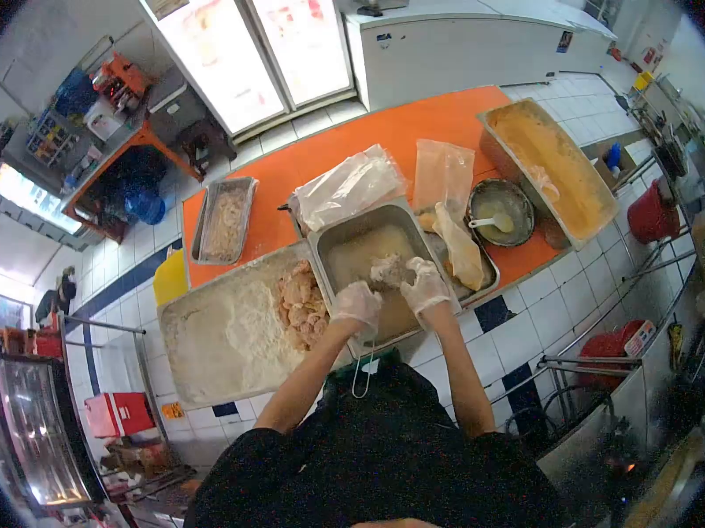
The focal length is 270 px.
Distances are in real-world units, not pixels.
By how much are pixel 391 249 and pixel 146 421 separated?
7.073 feet

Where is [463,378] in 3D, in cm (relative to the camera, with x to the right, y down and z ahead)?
(19.7, 20.4, 42.4)

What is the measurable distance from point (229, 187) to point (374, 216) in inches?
20.26

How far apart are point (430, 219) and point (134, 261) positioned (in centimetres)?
240.6

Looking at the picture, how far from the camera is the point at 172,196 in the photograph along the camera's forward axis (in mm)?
1852

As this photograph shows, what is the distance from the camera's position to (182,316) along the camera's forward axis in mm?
702

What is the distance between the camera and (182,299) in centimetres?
68.5

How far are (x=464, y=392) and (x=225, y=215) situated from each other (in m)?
0.836

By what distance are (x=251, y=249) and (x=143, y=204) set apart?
1.957 m

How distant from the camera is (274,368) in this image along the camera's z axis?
27.16 inches

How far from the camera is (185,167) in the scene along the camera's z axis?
5.965ft

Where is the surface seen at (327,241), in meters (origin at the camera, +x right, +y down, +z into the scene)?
(-0.070, -0.062, 0.752)

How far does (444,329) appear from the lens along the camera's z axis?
0.460m

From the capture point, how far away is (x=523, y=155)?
29.14 inches

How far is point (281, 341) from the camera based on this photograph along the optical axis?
70.9 cm

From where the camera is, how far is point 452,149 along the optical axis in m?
0.665

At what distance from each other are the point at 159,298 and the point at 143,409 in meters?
1.243

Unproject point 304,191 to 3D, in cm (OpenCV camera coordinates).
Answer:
(-12.4, -18.6, 67.7)
